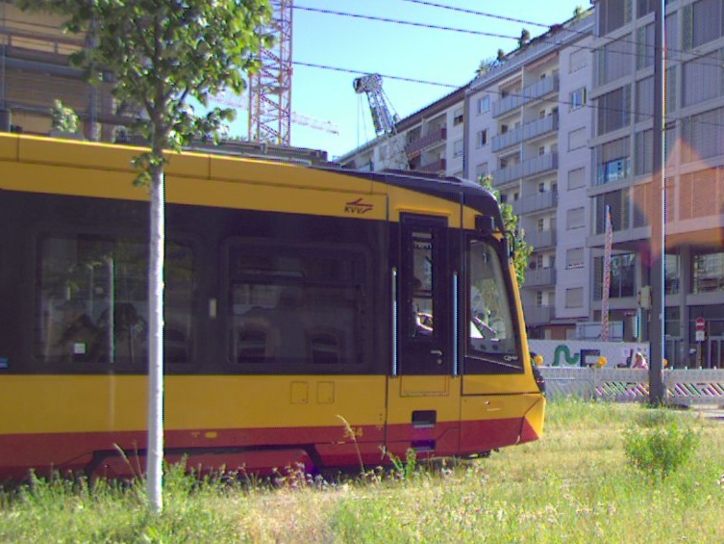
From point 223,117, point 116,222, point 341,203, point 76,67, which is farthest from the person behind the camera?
point 341,203

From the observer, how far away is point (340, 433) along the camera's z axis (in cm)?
1012

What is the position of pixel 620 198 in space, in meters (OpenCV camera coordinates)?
(16.08, -4.43, 57.54)

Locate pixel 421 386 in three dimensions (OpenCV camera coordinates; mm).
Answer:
(672, 1228, 10544)

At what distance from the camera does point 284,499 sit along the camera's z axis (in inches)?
339

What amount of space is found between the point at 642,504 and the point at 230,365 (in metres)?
4.25

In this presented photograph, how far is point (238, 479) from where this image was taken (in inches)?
405

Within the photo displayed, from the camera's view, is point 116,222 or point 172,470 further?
point 116,222

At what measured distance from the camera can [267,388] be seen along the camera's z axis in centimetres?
985

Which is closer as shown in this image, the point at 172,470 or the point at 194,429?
the point at 172,470

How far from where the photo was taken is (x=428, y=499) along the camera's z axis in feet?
25.3

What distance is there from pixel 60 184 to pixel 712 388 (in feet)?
65.6

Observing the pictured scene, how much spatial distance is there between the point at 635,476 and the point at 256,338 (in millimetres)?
4247

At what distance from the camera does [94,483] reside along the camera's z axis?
8.33 metres

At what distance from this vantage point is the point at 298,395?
9.94 meters

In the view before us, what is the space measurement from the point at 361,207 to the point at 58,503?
4.05m

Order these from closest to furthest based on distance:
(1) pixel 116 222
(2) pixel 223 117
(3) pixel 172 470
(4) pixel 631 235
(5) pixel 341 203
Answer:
(2) pixel 223 117
(3) pixel 172 470
(1) pixel 116 222
(5) pixel 341 203
(4) pixel 631 235

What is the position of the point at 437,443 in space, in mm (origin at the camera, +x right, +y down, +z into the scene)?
(882, 1885, 10812)

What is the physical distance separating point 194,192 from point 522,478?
417 cm

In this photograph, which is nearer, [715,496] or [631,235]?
[715,496]

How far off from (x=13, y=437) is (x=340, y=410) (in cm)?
346

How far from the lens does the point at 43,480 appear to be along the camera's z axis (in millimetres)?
8760

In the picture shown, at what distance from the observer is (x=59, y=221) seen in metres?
9.40
